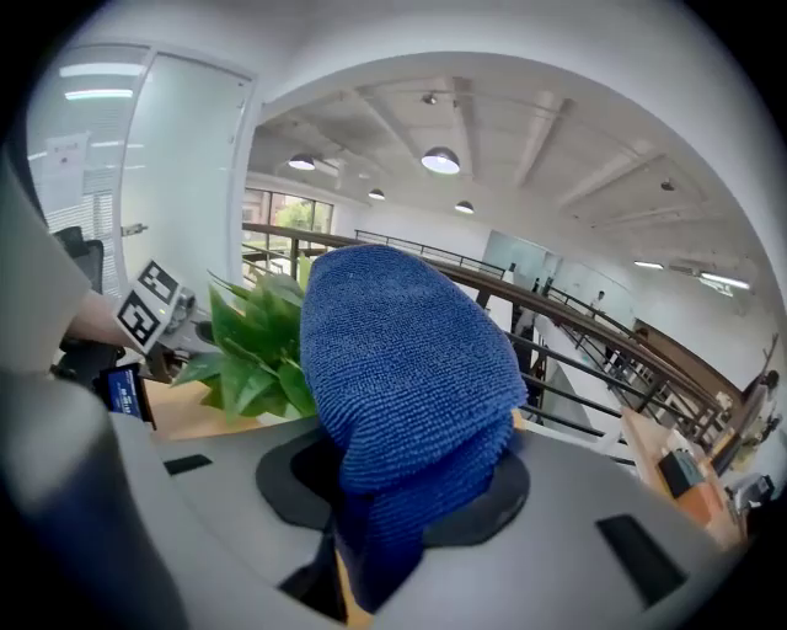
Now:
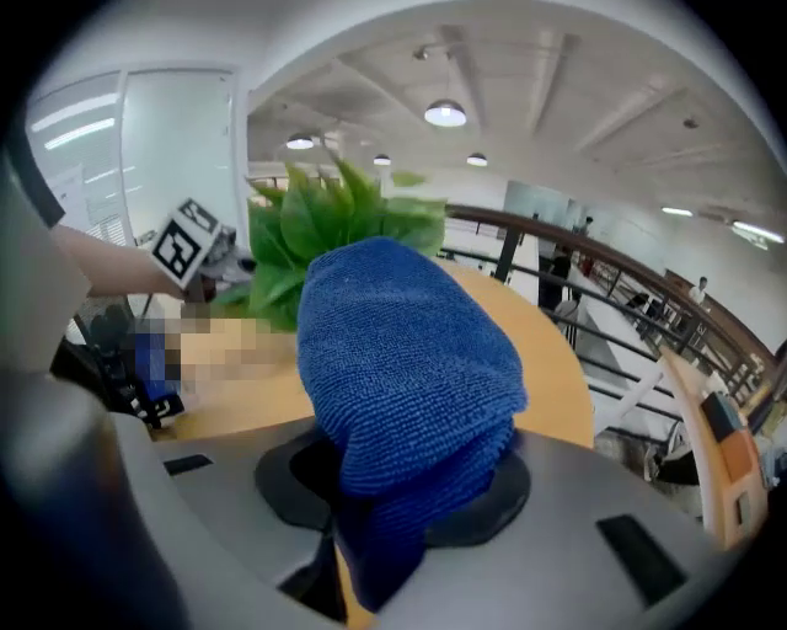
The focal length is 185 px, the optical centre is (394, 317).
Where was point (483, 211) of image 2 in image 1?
[458, 269]
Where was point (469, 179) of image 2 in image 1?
[454, 224]
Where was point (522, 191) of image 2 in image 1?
[502, 241]
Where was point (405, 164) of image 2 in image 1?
[397, 202]
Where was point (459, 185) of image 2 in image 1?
[444, 229]
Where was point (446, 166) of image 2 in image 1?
[435, 210]
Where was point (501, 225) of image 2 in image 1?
[472, 285]
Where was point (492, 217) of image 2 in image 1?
[465, 276]
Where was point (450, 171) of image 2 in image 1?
[438, 215]
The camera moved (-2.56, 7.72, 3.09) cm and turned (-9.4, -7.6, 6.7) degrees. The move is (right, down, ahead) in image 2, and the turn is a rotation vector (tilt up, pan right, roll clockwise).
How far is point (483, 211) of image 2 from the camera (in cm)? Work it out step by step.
In image 1: (458, 269)
Lens distortion: too large to triangulate
Estimated depth: about 72.6 cm
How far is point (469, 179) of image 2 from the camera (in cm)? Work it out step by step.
In image 1: (454, 224)
Lens distortion: too large to triangulate
Estimated depth: about 423.3 cm
